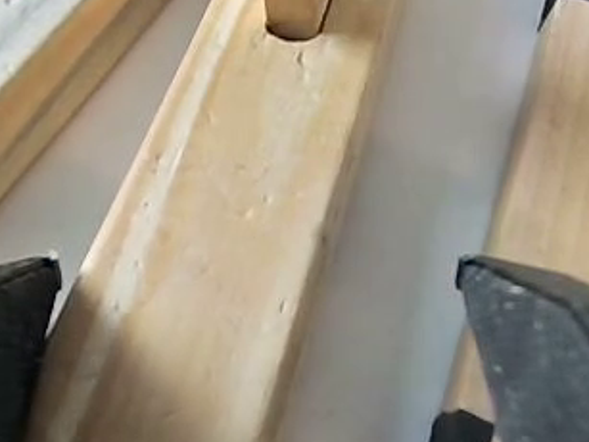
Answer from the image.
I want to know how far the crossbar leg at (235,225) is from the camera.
Roughly 9.5 centimetres.
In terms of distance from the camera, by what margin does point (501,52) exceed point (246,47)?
Roughly 3.4 centimetres.
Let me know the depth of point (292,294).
Roughly 9.0 centimetres.
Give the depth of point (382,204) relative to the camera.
Roughly 12.4 centimetres.
